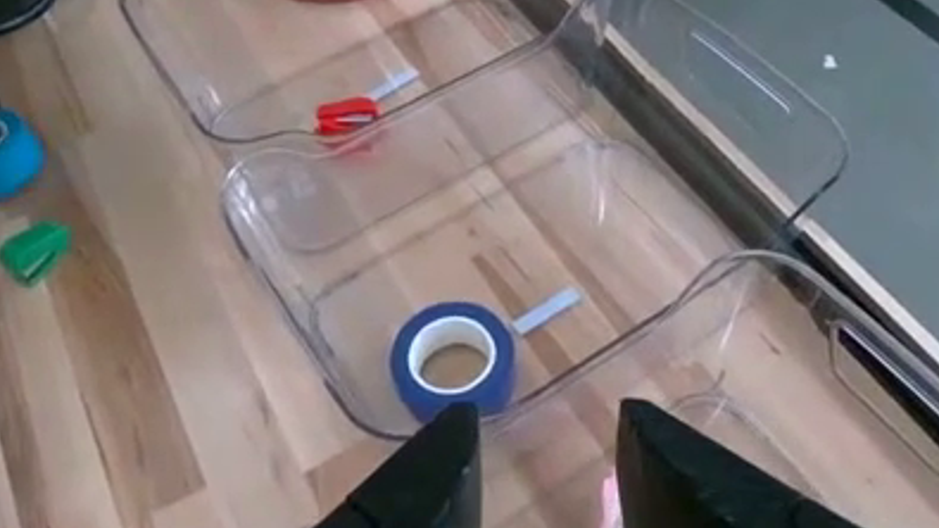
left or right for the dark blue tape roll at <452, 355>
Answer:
Left
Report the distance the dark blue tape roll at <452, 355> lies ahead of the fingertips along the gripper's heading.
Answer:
Approx. 266 mm
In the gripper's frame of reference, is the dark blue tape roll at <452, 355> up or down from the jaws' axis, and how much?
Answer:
Down: 112 mm
